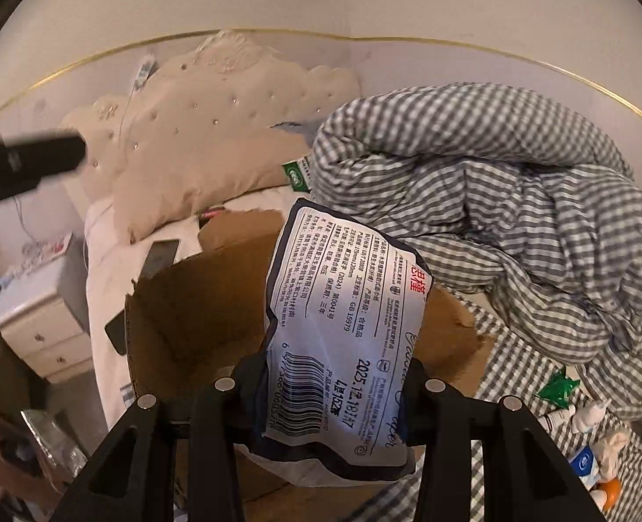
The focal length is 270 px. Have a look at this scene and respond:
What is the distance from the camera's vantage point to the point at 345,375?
8.6 centimetres

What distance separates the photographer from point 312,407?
8.4 centimetres

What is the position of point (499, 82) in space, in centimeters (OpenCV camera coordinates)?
(77.4, -79.0, 79.2)

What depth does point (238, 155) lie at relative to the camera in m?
0.725

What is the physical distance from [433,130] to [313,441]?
0.391 meters

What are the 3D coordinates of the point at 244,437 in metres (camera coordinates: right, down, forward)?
(-0.023, 0.052, 0.066)

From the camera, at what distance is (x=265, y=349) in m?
0.098

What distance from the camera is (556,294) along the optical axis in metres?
0.321

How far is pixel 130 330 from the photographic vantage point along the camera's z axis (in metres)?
0.193

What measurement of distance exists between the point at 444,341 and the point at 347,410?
21.9 centimetres

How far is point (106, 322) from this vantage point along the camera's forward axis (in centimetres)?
36.7

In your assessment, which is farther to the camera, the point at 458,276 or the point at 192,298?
the point at 458,276

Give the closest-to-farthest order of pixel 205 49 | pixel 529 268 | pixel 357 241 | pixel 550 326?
pixel 357 241, pixel 550 326, pixel 529 268, pixel 205 49

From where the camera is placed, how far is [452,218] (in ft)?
1.453

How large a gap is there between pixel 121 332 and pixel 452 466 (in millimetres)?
486

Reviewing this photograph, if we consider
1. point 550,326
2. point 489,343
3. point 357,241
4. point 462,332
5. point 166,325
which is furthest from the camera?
point 550,326

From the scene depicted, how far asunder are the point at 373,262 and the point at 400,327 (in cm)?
2.9

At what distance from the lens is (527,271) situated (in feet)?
1.194

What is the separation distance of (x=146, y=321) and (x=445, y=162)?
1.576ft

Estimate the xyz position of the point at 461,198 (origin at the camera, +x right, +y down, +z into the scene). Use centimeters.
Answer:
(23.9, -10.7, 41.0)

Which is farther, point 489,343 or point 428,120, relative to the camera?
point 428,120

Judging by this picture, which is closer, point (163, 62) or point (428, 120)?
point (428, 120)

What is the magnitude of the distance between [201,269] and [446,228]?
0.419m
